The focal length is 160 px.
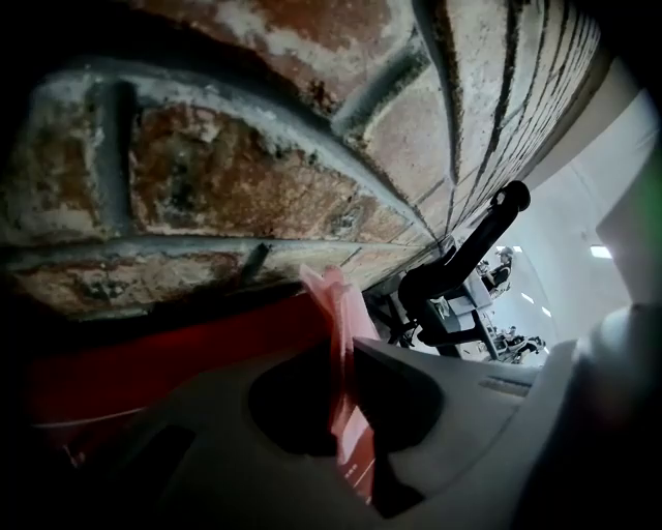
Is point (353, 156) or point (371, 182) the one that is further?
point (371, 182)

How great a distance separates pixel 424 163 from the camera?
87mm

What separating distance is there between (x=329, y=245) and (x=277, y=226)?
59 mm

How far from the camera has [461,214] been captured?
0.440 metres

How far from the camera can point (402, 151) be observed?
69 millimetres

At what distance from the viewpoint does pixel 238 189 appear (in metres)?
0.046

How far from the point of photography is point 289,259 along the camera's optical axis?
0.112 meters

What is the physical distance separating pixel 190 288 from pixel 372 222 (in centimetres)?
14.2

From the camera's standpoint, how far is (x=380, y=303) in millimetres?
1230

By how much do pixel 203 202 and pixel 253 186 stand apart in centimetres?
1.9

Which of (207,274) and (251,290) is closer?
(207,274)

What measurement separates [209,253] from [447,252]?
1005 mm

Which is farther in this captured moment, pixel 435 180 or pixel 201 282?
pixel 435 180

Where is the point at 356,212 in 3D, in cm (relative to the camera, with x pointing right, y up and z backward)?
(1.4, 3.5, -10.4)

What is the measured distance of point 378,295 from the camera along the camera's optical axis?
129.9 centimetres

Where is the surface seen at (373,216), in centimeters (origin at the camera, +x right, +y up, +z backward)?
(3.2, 3.8, -12.4)

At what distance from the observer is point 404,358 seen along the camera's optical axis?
0.201 feet

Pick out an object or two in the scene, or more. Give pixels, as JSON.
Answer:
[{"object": "box", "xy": [144, 362]}, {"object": "cloth", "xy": [336, 341]}]
